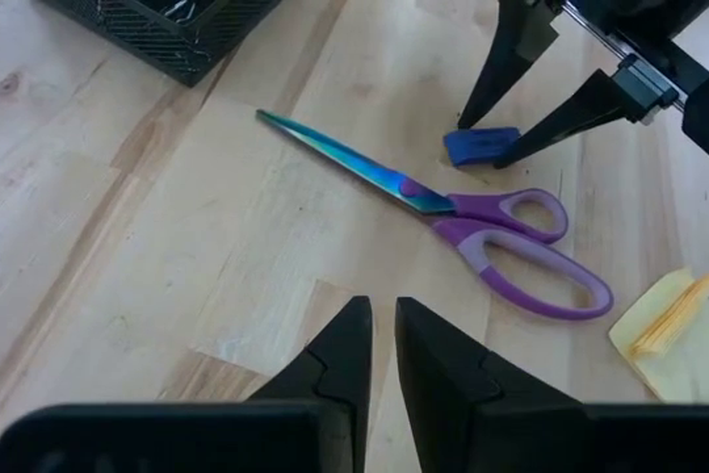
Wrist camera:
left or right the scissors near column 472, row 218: Right
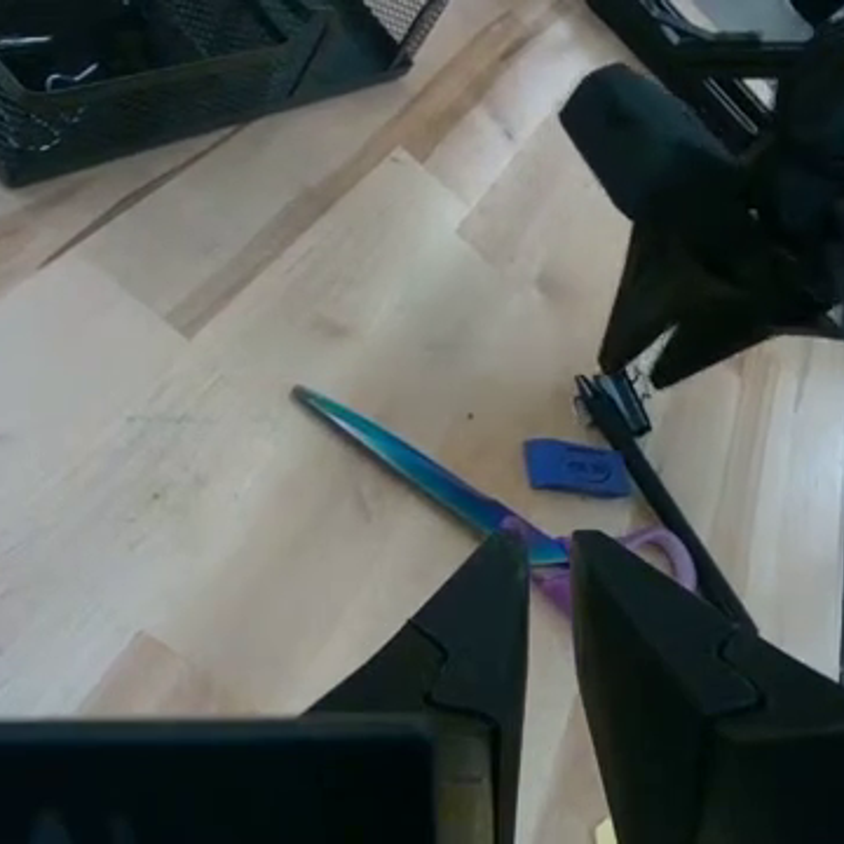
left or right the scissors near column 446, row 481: Left
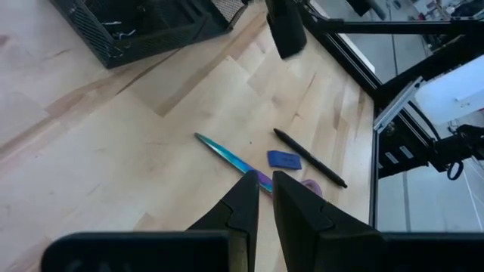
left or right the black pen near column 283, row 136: Right
